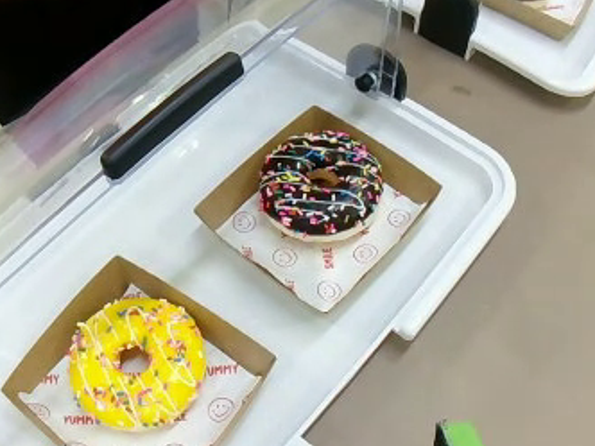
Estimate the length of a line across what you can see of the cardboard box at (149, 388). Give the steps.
Physical size ≈ 14.3 cm
Opposite edges: (55, 318), (220, 441)
Size in pixels = √((220 − 55)² + (441 − 318)²) = 206 px
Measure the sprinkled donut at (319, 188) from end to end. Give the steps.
Physical size ≈ 9.1 cm
Opposite edges: (260, 185), (382, 185)
Size in pixels = 382 − 260 = 122 px
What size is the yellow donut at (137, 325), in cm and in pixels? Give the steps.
Physical size ≈ 9.1 cm
Opposite edges: (70, 364), (205, 364)
Size in pixels = 205 − 70 = 135 px
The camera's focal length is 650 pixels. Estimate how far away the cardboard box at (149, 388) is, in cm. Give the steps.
Distance from the camera = focal length × physical size / size in pixels = 650 × 14.3 / 206 = 45.1 cm
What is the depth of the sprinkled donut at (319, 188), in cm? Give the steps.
Distance from the camera = focal length × physical size / size in pixels = 650 × 9.1 / 122 = 48.5 cm
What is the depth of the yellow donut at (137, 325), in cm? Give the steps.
Distance from the camera = focal length × physical size / size in pixels = 650 × 9.1 / 135 = 43.8 cm
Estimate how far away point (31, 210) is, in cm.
31.6
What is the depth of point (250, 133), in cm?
54.9
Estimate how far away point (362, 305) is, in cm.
45.8
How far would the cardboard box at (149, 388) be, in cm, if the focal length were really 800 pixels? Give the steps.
Distance from the camera = focal length × physical size / size in pixels = 800 × 14.3 / 206 = 55.5 cm
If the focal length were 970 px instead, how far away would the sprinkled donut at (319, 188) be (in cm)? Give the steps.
Distance from the camera = focal length × physical size / size in pixels = 970 × 9.1 / 122 = 72.4 cm
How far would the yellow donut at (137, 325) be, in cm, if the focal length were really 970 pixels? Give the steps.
Distance from the camera = focal length × physical size / size in pixels = 970 × 9.1 / 135 = 65.4 cm
